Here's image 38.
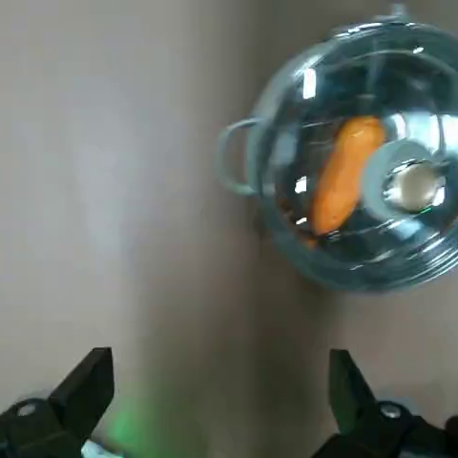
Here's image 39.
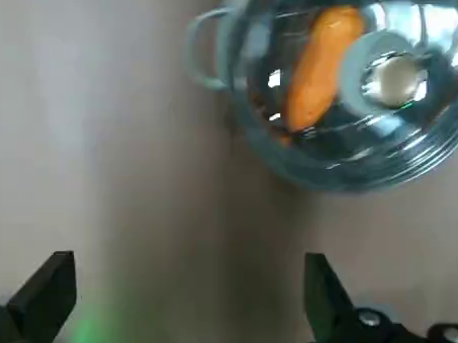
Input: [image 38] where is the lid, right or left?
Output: right
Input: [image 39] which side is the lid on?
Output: right
